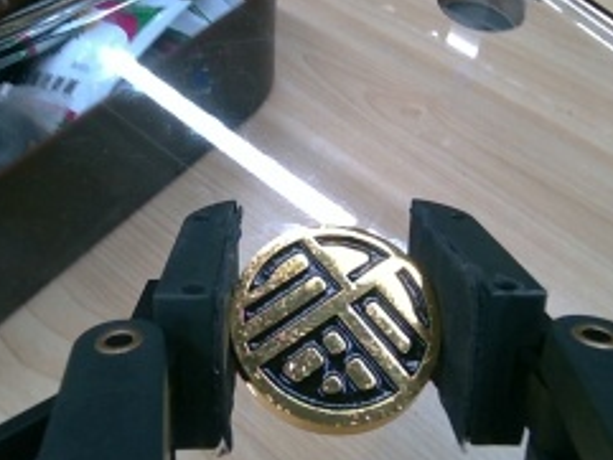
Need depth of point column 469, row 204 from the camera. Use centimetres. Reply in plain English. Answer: The distance from the camera to point column 469, row 204 is 23.8 centimetres.
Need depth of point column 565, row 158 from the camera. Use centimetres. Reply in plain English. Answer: The distance from the camera to point column 565, row 158 is 25.5 centimetres.
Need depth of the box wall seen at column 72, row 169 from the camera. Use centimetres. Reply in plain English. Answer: The distance from the camera to the box wall seen at column 72, row 169 is 17.9 centimetres.
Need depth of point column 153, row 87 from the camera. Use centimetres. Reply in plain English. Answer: The distance from the camera to point column 153, row 87 is 19.1 centimetres.
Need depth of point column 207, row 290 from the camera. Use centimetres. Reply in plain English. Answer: The distance from the camera to point column 207, row 290 is 7.3 centimetres.
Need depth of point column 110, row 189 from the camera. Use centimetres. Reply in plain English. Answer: The distance from the camera to point column 110, row 189 is 20.2 centimetres.
